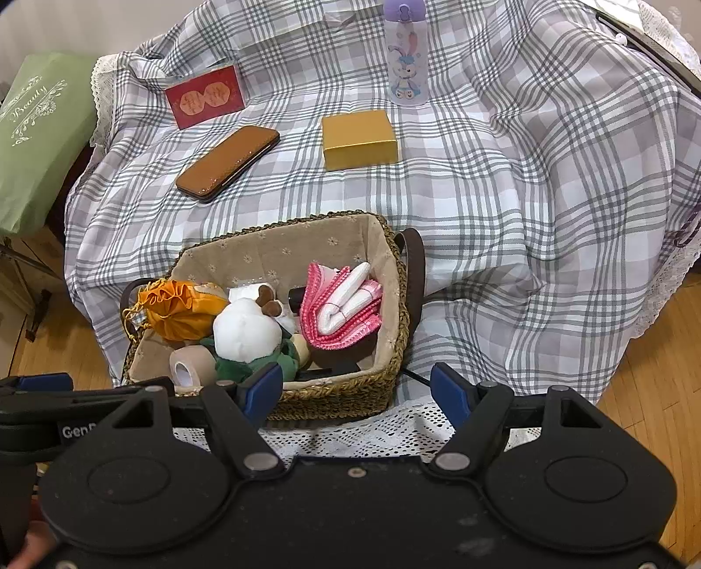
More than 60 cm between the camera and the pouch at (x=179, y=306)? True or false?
False
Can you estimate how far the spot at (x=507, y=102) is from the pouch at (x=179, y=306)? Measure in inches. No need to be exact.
Roughly 18 in
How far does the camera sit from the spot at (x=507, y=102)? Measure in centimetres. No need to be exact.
Roughly 36 cm
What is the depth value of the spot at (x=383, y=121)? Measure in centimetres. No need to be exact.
Roughly 36 cm
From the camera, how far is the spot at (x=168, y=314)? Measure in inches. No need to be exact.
Roughly 9 in
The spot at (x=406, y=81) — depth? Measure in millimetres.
Roughly 417 mm
